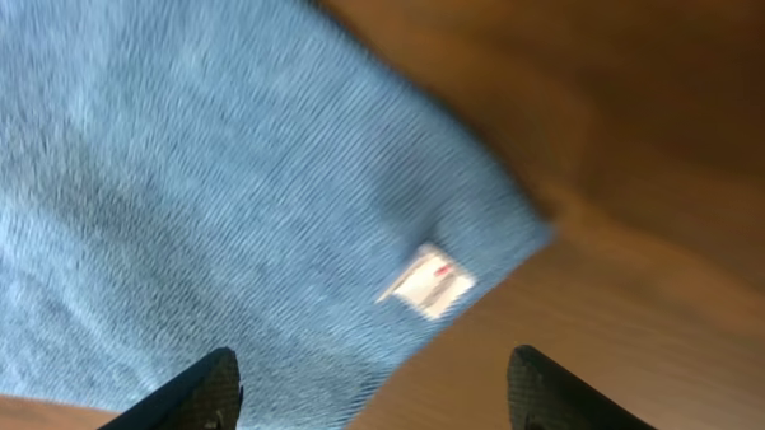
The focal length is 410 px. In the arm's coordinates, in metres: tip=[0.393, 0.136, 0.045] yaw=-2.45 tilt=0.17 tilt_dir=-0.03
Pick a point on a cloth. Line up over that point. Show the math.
Cloth: pixel (217, 173)
Going straight down, the gripper lands at: (389, 274)
Offset right in the image ≈ -0.062 m
Offset up in the image ≈ 0.035 m
Image right, in the arm's axes = (cos(yaw), sin(yaw)) = (cos(-2.45), sin(-2.45)) = (-0.770, -0.638)
Image up, in the arm's axes = (-sin(yaw), cos(yaw)) = (0.638, -0.770)
Move = offset right · image right + offset up · image up = -0.062 · (-0.770, -0.638) + 0.035 · (0.638, -0.770) = (0.070, 0.013) m
New position = tip + move = (0.393, 0.136) + (0.070, 0.013) = (0.463, 0.149) m
Distance to move = √(0.070² + 0.013²) = 0.071 m
Lined up to begin with (within 0.02 m)? 0.071 ≥ 0.02, so no
